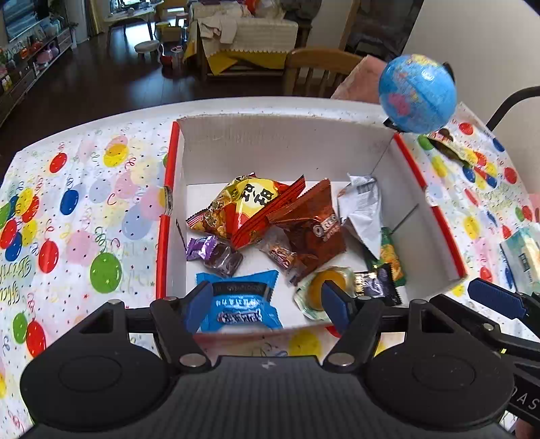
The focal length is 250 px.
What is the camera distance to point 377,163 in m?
0.338

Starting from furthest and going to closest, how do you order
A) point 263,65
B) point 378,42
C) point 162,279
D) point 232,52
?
1. point 378,42
2. point 263,65
3. point 232,52
4. point 162,279

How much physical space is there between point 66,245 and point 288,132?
316 millimetres

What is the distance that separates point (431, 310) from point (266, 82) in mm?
2142

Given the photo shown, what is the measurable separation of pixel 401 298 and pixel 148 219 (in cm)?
33.4

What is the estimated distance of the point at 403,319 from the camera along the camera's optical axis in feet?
0.278

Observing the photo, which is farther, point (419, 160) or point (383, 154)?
point (419, 160)

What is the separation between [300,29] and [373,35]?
1830mm

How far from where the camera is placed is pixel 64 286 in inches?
8.87

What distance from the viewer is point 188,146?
270 mm

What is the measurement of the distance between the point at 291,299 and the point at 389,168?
21.6 centimetres

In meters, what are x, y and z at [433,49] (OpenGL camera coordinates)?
(0.676, 0.715, -0.668)

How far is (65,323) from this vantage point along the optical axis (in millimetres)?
204

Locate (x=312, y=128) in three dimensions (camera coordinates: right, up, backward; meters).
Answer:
(0.052, 0.113, -0.279)

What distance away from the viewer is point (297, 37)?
1.531 meters

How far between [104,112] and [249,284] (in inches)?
78.97

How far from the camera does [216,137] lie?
0.880 feet

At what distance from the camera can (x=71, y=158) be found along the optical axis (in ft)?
1.058

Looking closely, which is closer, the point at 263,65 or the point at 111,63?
the point at 263,65

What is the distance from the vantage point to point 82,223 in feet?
0.890

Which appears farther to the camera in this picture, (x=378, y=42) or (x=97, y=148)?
(x=378, y=42)

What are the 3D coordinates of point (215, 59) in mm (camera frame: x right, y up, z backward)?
(-376, 1195, -1514)

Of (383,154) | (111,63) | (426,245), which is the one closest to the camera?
(426,245)
